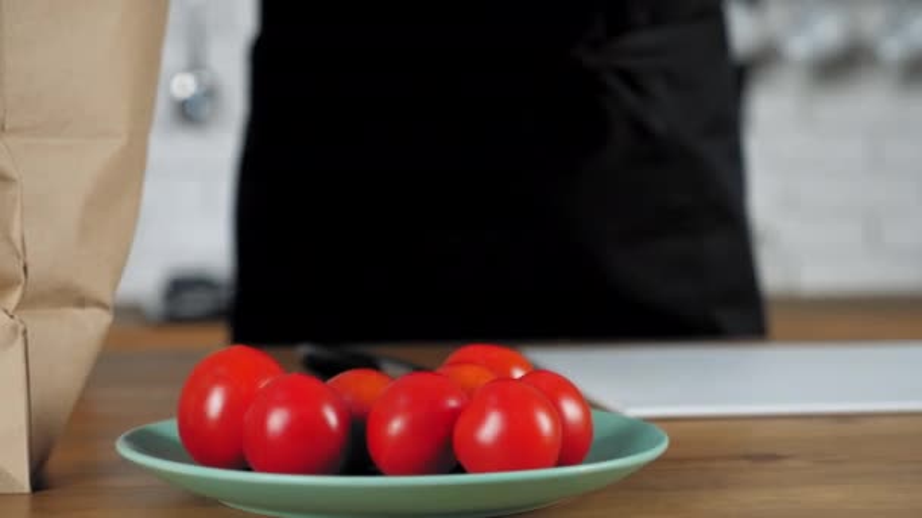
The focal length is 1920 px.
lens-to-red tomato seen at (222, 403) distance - 0.766 metres
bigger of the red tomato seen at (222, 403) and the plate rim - the plate rim
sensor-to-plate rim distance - 0.677 metres
